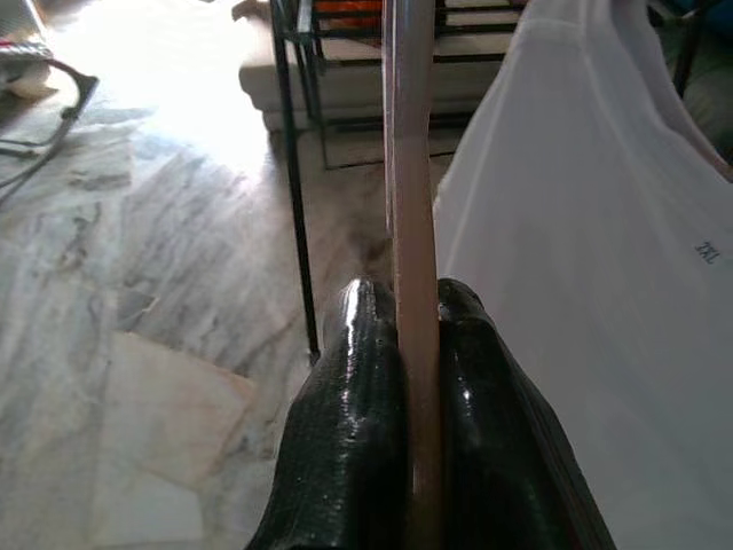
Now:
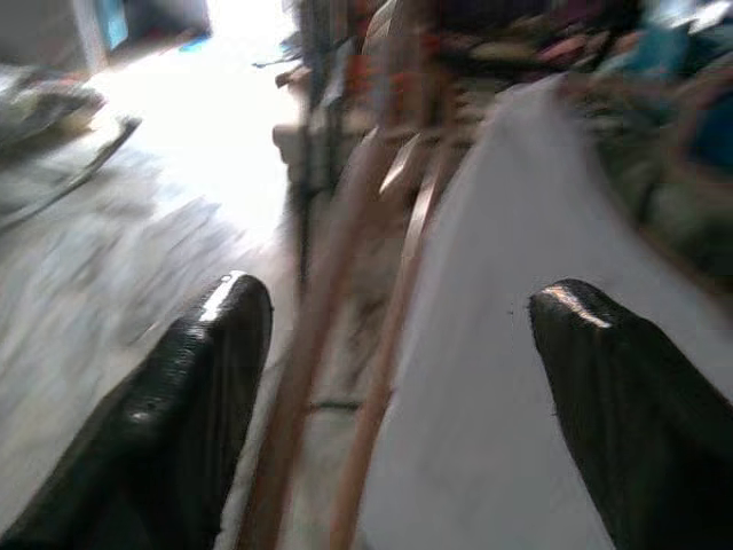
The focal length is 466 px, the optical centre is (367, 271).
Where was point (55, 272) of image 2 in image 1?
[41, 259]
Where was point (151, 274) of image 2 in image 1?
[142, 248]
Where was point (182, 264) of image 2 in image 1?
[172, 232]
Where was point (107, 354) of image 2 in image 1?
[111, 340]
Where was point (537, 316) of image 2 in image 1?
on the gripper
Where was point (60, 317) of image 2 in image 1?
[55, 307]
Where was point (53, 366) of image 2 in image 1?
[59, 359]
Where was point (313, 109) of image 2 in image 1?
[283, 46]
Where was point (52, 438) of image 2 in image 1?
[73, 432]
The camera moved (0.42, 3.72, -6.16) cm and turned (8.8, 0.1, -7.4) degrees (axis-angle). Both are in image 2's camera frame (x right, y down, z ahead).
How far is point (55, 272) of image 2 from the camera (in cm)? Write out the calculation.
In image 1: (41, 259)
Lens distortion: small
With the camera's turn undone = (41, 259) rotated by (-8.8, -0.1, 7.4) degrees = (39, 288)
Shift in x = 39 - 55 = -16 px
Pixels from centre = 39 - 367 = -328 px
Depth = (focal length * move right - pixels from centre * move ahead) / shift = (466 * 0.42 - (-328) * (-6.16)) / (-16) = (195.72 - 2020.48) / (-16) = -1824.76 / (-16) = 114.0 cm
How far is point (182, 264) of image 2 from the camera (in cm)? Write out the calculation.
In image 1: (172, 232)
Lens distortion: small
With the camera's turn undone = (172, 232) rotated by (-8.8, -0.1, 7.4) degrees = (174, 279)
Shift in y = 279 - 264 = 15 px
Pixels from centre = 279 - 271 = 8 px
Depth = (focal length * move down - pixels from centre * move ahead) / shift = (466 * 3.72 - 8 * (-6.16)) / 15 = (1733.52 - (-49.28)) / 15 = 1782.8 / 15 = 118.9 cm
